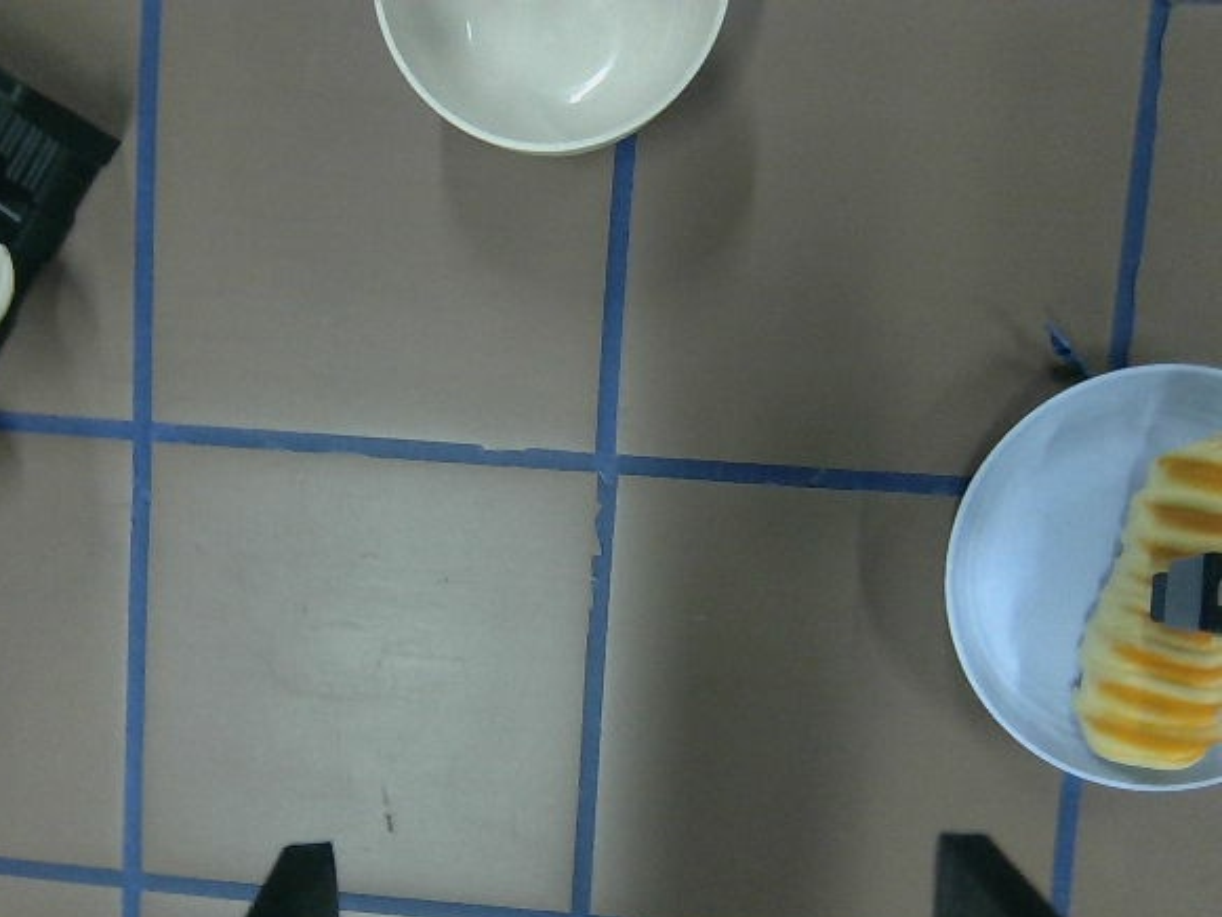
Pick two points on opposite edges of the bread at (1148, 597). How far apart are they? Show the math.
Physical size ≈ 13.1 cm
Endpoints: (1148, 480), (1148, 766)
Size in pixels = 766 - 480 = 286 px
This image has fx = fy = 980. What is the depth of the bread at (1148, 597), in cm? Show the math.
Distance = focal length · physical size / size in pixels = 980 · 13.1 / 286 = 44.9 cm
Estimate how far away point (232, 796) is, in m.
0.513
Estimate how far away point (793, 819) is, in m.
0.495
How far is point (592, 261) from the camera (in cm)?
47.9
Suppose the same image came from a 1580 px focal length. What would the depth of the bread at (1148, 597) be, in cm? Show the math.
Distance = focal length · physical size / size in pixels = 1580 · 13.1 / 286 = 72.4 cm
